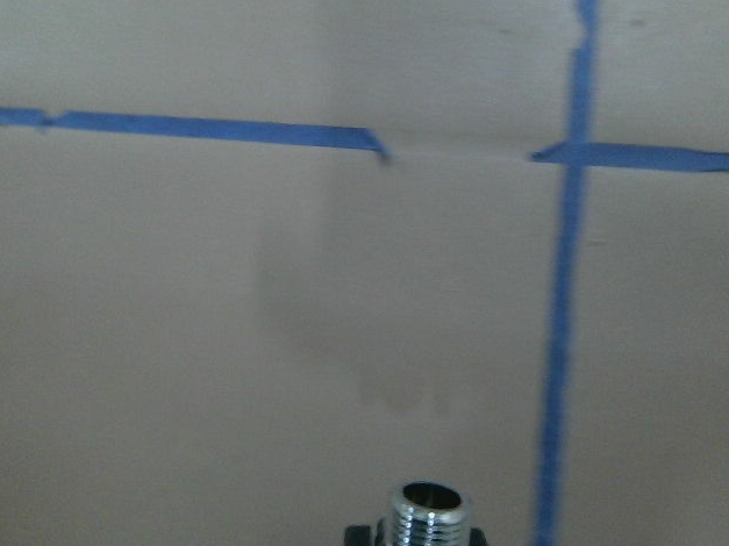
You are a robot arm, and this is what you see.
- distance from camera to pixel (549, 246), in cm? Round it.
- Pixel (549, 246) sits about 23 cm away.
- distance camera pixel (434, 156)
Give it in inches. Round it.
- It's roughly 10 in from the lens.
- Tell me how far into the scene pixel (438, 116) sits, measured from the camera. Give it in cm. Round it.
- It's about 24 cm away.
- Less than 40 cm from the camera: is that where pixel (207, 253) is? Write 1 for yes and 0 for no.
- 1
